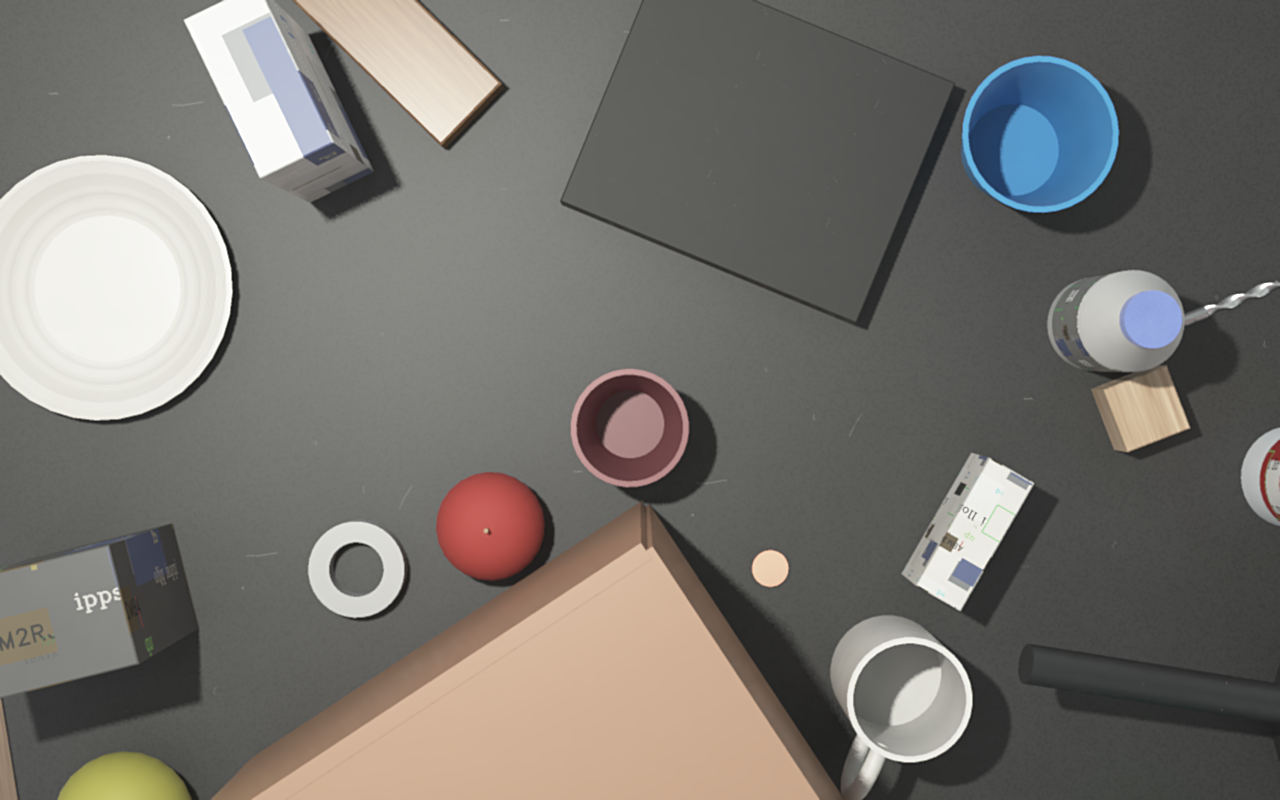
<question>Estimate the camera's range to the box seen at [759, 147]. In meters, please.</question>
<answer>1.32 meters</answer>
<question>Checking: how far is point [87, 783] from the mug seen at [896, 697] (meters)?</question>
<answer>0.47 meters</answer>
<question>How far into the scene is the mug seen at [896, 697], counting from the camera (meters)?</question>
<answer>1.35 meters</answer>
